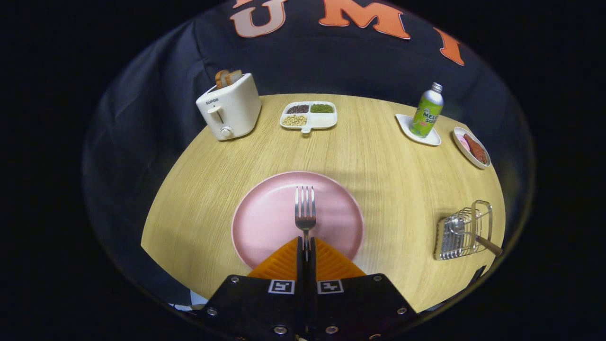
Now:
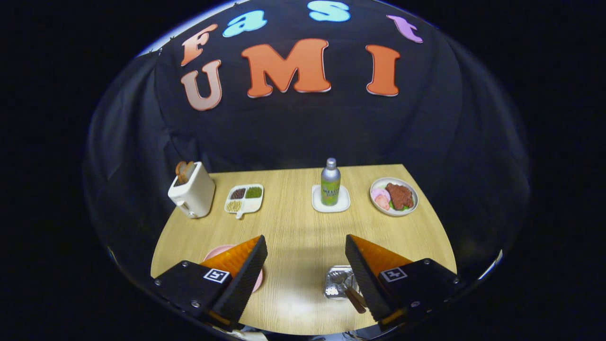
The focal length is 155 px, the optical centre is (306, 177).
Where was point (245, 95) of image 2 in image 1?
[316, 23]
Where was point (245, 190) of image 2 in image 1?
[308, 106]
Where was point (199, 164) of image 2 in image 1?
[247, 74]
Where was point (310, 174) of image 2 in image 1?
[387, 105]
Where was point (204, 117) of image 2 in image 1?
[254, 43]
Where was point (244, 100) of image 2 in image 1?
[311, 27]
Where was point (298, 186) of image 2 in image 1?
[378, 112]
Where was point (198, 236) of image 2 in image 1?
[231, 162]
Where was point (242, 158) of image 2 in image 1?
[297, 84]
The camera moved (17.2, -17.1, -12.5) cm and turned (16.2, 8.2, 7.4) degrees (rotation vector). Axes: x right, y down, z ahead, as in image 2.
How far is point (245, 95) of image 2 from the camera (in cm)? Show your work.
Match in image 1: (316, 23)
Lens distortion: too large to triangulate
Depth ~ 56.4 cm
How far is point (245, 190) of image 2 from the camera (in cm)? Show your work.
Match in image 1: (308, 106)
Lens distortion: too large to triangulate
Depth ~ 60.0 cm
